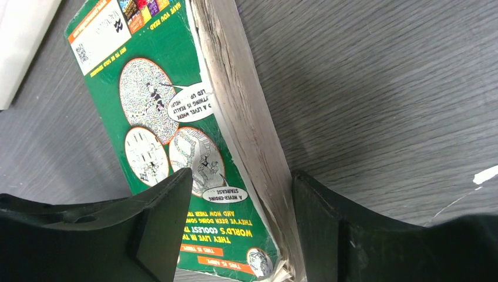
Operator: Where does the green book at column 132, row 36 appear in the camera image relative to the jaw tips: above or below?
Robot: Above
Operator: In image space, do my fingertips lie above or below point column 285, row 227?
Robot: Above
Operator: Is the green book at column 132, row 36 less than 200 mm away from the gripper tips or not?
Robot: Yep
